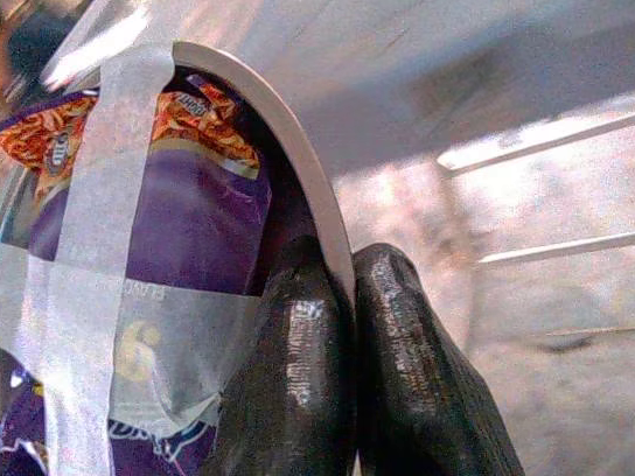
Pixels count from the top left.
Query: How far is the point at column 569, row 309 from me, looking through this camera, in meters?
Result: 0.811
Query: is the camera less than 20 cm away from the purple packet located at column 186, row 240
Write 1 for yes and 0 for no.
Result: 1
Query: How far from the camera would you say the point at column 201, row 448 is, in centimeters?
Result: 9.8
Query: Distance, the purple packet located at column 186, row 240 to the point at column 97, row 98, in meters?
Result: 0.052
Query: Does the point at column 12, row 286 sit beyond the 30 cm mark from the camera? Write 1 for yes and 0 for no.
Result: 0
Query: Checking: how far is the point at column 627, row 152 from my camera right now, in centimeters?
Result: 88.0
